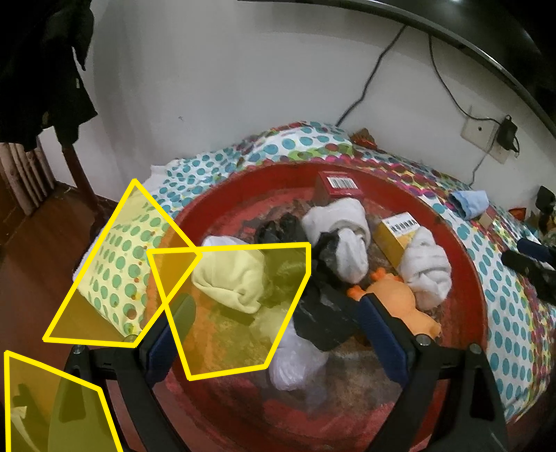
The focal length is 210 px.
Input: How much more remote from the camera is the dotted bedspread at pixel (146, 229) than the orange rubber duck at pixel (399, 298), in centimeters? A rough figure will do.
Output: 21 cm.
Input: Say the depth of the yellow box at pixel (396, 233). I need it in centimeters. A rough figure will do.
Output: 20 cm.
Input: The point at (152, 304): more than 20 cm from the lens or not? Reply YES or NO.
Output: NO.
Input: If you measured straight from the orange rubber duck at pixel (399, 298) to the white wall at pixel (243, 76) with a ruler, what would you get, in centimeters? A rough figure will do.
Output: 53 cm.
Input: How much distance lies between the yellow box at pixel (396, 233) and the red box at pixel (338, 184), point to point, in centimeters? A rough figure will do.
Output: 8 cm.
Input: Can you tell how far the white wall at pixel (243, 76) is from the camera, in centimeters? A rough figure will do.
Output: 40 cm.
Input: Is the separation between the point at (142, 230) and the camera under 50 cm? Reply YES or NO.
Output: YES.
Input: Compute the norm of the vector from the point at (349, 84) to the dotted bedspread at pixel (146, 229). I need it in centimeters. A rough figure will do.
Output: 51 cm.
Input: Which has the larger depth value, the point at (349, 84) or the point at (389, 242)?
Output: The point at (349, 84).
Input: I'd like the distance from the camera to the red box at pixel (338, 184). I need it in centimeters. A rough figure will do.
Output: 22 cm.
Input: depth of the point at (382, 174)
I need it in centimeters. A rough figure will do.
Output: 34 cm.
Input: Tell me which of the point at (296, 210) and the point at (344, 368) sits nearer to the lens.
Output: The point at (344, 368).
